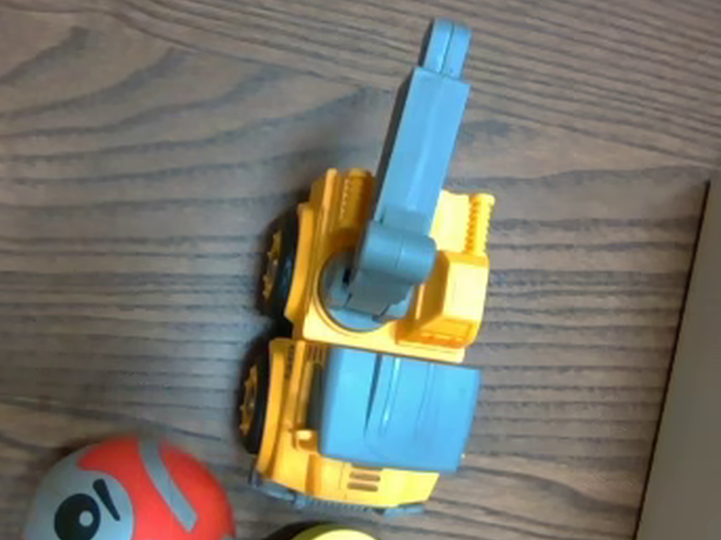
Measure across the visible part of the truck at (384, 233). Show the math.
Physical size ≈ 11.4 cm
Edge pixels: (339, 508), (412, 70)
Size in pixels = √((412 − 339)² + (508 − 70)²) = 444 px
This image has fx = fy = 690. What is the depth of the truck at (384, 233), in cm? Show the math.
Distance = focal length × physical size ÷ size in pixels = 690 × 11.4 ÷ 444 = 17.7 cm
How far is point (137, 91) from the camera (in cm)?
22.0
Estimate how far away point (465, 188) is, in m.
0.242
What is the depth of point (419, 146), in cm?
15.6
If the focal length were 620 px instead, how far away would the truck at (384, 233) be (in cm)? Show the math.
Distance = focal length × physical size ÷ size in pixels = 620 × 11.4 ÷ 444 = 15.9 cm
